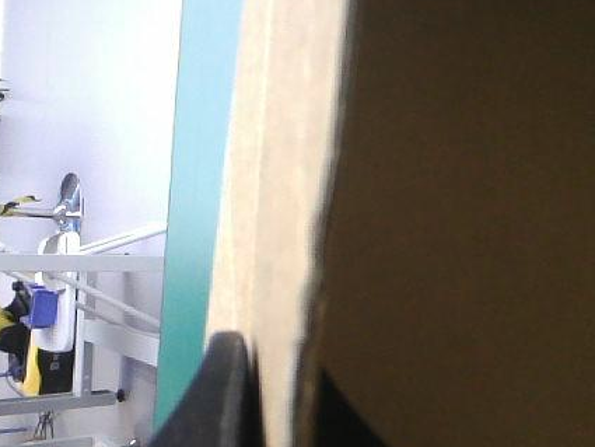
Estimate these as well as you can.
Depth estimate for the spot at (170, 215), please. ~0.62 m
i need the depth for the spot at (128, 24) ~3.01 m
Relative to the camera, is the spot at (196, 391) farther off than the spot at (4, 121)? No
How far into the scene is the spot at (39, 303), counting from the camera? ~2.24 m
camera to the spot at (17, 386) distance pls ~3.29 m
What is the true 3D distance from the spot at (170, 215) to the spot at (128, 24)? ~2.62 m
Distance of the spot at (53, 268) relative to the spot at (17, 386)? ~1.79 m
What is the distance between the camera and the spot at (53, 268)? ~1.78 m
